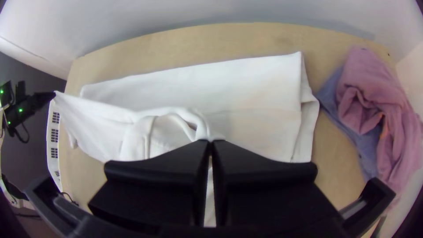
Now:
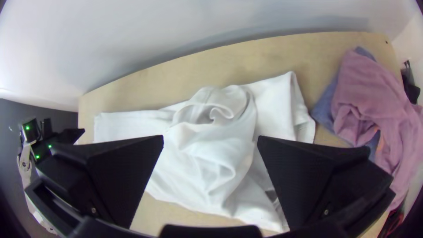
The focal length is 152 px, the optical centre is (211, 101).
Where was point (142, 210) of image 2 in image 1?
hidden
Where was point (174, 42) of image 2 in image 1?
[186, 14]
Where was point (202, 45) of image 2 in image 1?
[211, 23]
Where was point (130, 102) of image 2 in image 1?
[126, 65]
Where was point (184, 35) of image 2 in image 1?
[198, 9]
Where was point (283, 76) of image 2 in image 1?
[292, 55]
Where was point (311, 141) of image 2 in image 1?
[314, 124]
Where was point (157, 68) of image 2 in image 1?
[163, 35]
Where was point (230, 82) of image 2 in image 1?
[236, 55]
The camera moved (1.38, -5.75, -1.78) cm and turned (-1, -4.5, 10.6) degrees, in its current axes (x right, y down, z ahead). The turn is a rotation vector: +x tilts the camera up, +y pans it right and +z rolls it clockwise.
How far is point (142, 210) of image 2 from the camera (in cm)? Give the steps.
In image 1: hidden, so can't triangulate
Depth by eye ≈ 30.7 cm
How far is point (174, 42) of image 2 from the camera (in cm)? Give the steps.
In image 1: (186, 14)
Lens distortion: too large to triangulate
Depth by eye ≈ 32.3 cm
